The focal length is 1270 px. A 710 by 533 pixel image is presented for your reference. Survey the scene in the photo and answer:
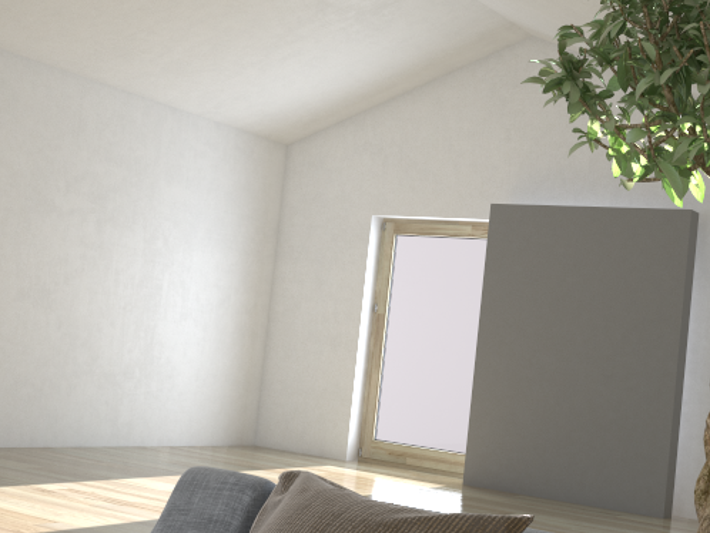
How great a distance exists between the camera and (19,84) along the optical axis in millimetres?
8840

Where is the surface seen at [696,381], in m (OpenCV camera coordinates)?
(2.52, 0.85, 9.48)

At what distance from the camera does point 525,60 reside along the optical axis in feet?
34.5

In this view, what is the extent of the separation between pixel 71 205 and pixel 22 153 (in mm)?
628

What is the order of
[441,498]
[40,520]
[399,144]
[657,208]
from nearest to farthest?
[40,520] → [441,498] → [657,208] → [399,144]

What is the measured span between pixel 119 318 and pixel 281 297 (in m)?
2.05

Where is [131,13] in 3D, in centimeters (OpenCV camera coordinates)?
(-153, -173, 862)

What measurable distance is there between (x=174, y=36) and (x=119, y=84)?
809mm

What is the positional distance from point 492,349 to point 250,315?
94.9 inches

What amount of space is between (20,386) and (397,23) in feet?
12.8

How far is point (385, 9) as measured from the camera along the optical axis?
9423 millimetres

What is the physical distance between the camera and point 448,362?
10.8 m

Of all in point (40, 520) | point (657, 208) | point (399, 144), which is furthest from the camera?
point (399, 144)

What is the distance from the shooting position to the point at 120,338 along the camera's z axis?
32.4 ft

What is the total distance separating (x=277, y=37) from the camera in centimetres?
948

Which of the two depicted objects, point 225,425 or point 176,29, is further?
point 225,425

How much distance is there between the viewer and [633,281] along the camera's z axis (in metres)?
9.49

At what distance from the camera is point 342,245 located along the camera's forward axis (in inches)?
442

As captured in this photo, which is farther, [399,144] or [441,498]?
[399,144]

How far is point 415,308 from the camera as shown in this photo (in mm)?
11021

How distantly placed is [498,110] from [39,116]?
12.5 ft

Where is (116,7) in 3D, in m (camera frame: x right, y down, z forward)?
(-1.62, -1.75, 8.49)

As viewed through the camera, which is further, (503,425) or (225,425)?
(225,425)
